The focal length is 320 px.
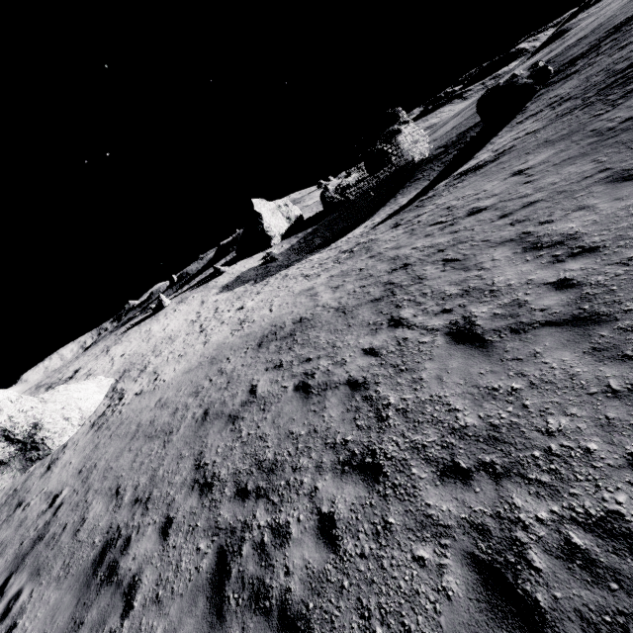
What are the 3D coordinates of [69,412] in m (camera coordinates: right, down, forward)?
(-12.72, 4.97, 16.31)

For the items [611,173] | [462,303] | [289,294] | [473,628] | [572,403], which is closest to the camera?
[473,628]

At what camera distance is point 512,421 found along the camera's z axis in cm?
425

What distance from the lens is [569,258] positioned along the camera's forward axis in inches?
248

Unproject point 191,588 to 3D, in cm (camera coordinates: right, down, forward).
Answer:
(-200, 435, 505)

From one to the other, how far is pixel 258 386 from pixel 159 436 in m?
4.13

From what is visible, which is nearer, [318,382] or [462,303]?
[462,303]

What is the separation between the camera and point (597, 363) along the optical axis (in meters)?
4.21

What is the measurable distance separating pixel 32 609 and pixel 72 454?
7947 millimetres

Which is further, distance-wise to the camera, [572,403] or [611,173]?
[611,173]

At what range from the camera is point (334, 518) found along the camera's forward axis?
462cm

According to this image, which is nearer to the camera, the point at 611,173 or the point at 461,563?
the point at 461,563

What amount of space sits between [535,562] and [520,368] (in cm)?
264

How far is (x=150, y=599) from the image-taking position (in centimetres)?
532

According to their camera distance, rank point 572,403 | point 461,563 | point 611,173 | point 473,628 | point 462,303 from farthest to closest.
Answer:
point 611,173, point 462,303, point 572,403, point 461,563, point 473,628

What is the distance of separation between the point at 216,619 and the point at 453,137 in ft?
158

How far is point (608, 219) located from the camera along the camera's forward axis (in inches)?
259

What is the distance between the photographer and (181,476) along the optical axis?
8000 mm

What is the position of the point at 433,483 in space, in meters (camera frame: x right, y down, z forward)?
(1.56, 2.21, 4.20)

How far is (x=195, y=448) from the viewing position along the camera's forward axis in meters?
8.80

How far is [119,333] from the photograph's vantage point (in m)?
37.7

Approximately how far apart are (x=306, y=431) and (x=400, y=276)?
21.6 feet

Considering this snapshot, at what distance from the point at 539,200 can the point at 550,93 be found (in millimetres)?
23953
